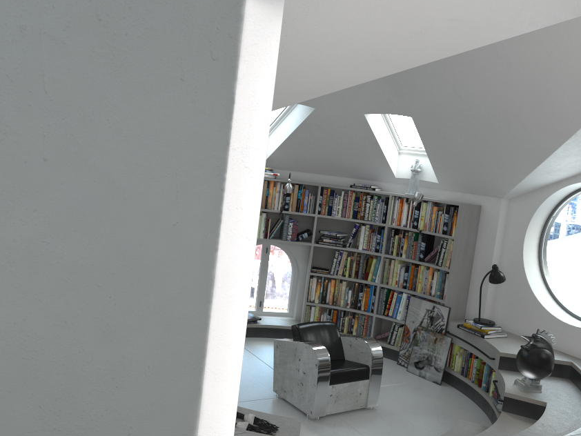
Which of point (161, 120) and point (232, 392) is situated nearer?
point (161, 120)

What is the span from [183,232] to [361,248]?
576 cm

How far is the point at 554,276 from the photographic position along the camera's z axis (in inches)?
989

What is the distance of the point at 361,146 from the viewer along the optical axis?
740 centimetres

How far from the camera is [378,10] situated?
306 centimetres

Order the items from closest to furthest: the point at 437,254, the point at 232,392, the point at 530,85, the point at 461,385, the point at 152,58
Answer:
1. the point at 152,58
2. the point at 232,392
3. the point at 530,85
4. the point at 461,385
5. the point at 437,254

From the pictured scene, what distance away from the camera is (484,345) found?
6417 mm

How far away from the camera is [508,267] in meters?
6.95

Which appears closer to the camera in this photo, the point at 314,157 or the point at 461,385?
the point at 461,385

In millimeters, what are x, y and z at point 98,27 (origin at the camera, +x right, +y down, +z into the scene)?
(-625, -620, 1981)

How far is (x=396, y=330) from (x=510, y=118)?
10.6 ft

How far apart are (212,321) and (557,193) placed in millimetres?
5259

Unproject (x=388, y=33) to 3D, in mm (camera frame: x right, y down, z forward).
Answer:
(528, -992, 3284)

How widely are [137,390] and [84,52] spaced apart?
1201mm

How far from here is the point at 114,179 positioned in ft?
6.82

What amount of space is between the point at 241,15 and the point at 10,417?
160 centimetres

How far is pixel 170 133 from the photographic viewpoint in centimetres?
216

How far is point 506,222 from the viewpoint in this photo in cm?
700

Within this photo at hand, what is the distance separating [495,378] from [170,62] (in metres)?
5.24

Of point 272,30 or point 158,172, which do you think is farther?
point 272,30

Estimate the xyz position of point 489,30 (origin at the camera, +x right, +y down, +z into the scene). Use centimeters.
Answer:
(109, -103, 335)

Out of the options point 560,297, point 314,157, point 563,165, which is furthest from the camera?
point 560,297

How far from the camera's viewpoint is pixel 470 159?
654cm
